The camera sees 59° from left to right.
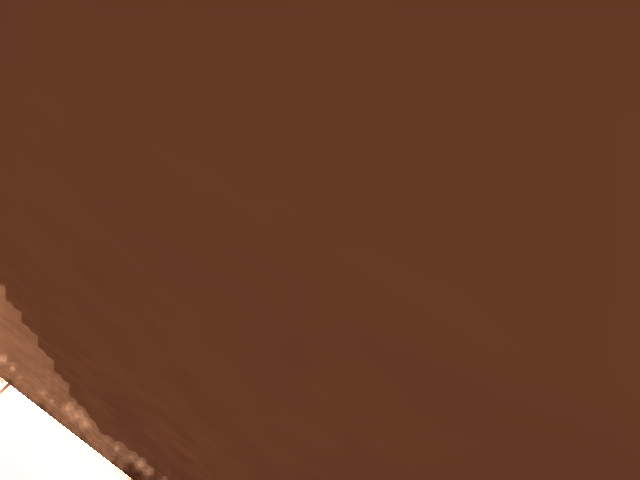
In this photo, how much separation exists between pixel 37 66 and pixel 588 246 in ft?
0.62

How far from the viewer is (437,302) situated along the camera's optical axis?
6.55 inches

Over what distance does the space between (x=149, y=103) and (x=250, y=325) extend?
0.12m

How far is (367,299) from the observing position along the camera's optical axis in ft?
0.61

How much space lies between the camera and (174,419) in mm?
503

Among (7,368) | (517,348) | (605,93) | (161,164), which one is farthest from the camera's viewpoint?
(7,368)

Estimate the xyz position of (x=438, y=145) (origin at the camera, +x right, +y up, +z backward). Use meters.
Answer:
(0.027, 0.021, -0.126)

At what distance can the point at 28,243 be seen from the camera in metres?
0.37

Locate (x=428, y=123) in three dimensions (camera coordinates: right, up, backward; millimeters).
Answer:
(24, 26, -123)

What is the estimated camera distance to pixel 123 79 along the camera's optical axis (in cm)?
17.7

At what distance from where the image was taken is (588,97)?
100 mm

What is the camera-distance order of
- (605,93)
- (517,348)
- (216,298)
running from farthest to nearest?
(216,298) > (517,348) > (605,93)

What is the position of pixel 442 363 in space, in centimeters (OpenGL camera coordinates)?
(4.1, -4.1, -18.8)

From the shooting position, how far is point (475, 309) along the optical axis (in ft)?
0.52

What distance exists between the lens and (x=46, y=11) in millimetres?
175

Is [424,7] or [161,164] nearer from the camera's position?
[424,7]

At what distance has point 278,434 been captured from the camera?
13.91 inches

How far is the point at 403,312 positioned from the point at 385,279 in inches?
0.58

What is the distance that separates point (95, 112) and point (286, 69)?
0.10 m

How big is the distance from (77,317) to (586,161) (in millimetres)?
416

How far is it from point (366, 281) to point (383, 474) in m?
0.16

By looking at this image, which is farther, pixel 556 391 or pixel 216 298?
pixel 216 298

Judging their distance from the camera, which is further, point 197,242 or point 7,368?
point 7,368
